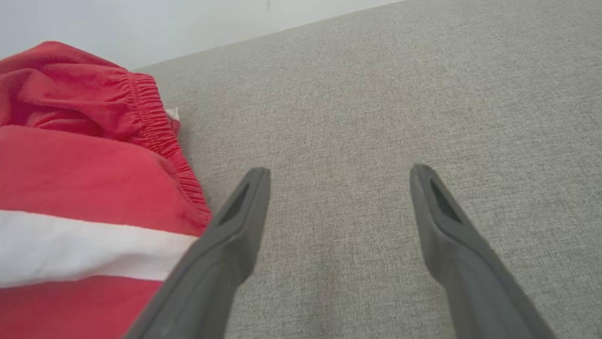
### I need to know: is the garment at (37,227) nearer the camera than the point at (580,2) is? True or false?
true

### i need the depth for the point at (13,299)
about 177mm

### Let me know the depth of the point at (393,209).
about 173mm

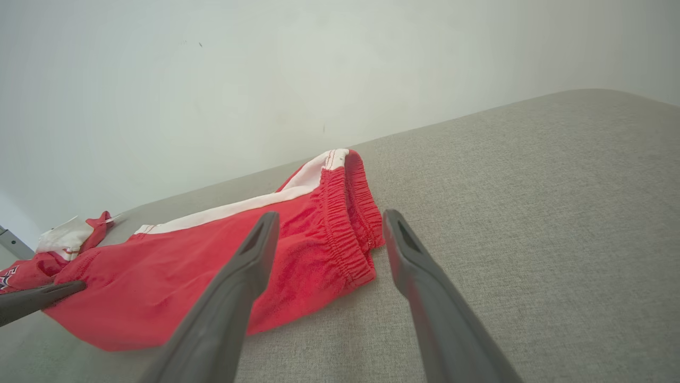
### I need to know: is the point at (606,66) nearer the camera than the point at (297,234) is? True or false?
false

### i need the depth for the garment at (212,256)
about 265mm

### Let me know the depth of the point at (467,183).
about 260mm

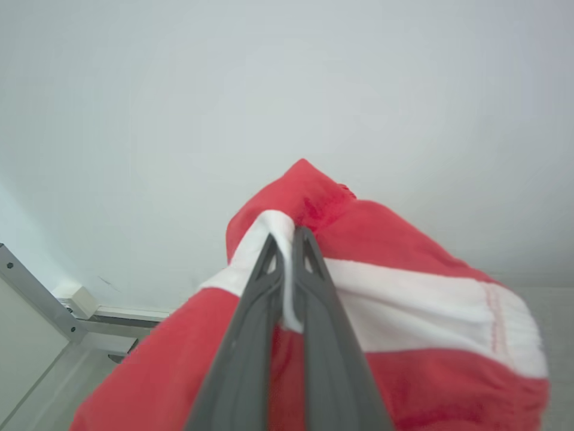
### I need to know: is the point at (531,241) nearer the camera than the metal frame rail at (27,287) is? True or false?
true

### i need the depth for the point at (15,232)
about 657mm

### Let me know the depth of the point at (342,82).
about 355mm

